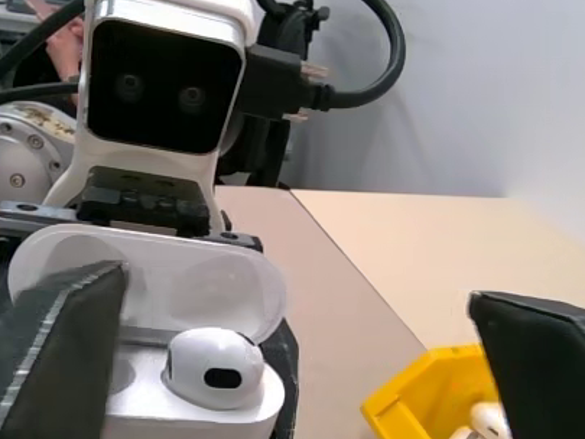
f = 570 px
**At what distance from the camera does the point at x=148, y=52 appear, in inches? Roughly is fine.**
6

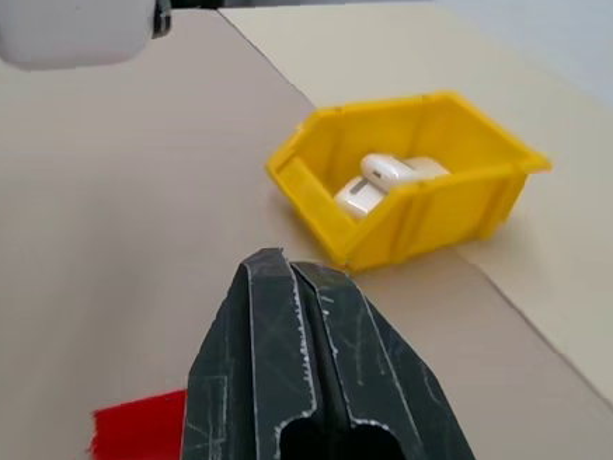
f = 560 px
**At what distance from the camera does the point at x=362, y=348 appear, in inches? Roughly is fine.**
3

